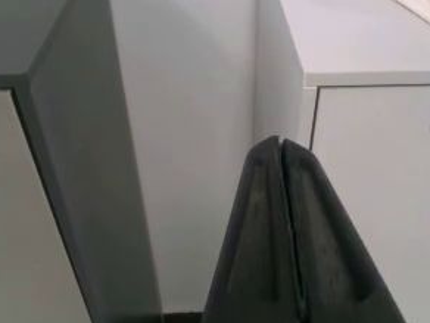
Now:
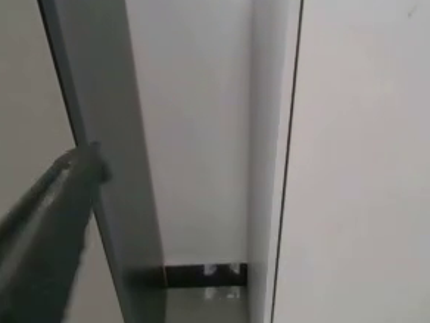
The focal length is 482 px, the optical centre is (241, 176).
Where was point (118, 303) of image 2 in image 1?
out of view
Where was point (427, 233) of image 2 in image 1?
out of view
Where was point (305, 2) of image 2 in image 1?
[318, 119]
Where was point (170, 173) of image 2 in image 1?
[168, 227]
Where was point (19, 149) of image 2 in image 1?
[5, 256]
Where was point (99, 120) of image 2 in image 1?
[92, 213]
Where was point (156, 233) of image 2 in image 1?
[155, 286]
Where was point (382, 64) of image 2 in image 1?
[400, 174]
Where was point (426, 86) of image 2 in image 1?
out of view
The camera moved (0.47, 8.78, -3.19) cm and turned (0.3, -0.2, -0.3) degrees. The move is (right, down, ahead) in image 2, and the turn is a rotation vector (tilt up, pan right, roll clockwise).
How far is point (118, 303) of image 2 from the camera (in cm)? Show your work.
In image 1: out of view, so can't triangulate
Depth by eye ≈ 57.7 cm
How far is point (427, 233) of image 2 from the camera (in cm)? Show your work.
In image 1: out of view, so can't triangulate
Depth by eye ≈ 51.5 cm
